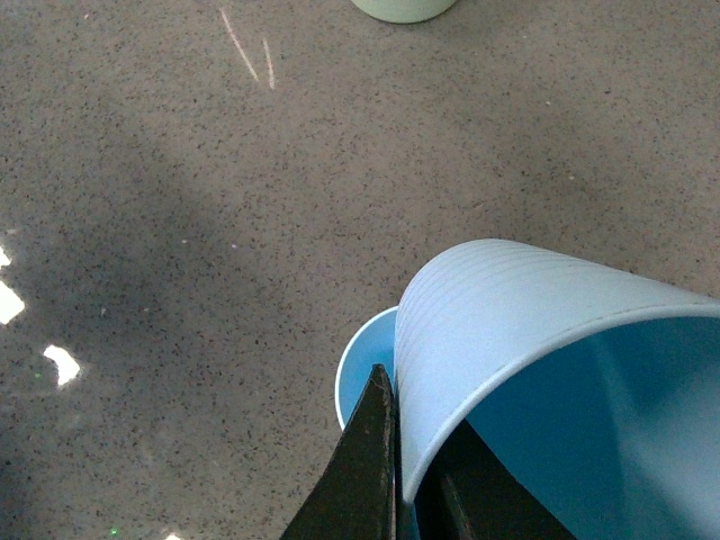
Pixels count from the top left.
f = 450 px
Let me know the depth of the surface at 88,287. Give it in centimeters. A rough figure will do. 29 centimetres.
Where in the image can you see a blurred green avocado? Not in the image.
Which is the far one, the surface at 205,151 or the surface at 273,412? The surface at 205,151.
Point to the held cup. 529,326
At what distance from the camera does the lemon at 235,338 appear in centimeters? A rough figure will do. No lemon visible.
